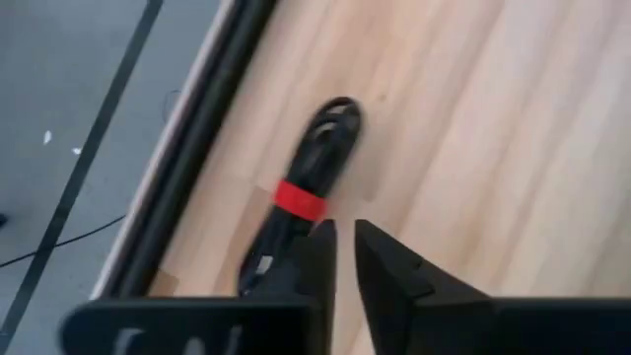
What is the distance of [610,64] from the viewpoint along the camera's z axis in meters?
0.16

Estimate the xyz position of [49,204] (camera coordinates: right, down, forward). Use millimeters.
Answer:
(-1093, 98, 1286)

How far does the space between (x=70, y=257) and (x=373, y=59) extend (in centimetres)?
148.9

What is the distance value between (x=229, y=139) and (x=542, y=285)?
0.19 metres

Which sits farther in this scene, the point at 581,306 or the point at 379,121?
the point at 379,121

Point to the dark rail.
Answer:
(187, 168)

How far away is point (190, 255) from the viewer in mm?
197

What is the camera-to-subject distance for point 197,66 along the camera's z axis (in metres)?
0.19

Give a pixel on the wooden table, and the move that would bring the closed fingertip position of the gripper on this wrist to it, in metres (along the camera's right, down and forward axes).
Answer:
(493, 118), offset (0.082, -0.052, 0.057)

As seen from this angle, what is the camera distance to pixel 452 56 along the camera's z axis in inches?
6.87

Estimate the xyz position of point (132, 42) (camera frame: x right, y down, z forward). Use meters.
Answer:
(-0.754, -0.559, 1.285)

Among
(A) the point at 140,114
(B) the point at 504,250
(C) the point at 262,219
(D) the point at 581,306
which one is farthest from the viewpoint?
(A) the point at 140,114

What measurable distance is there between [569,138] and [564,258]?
6.0cm

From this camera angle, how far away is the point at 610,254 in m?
0.15

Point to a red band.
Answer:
(300, 200)

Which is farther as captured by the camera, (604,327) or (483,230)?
(483,230)

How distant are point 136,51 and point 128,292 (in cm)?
138.2

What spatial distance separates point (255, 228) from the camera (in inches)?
7.47

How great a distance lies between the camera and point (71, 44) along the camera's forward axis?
1.36 meters

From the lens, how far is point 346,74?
0.613ft
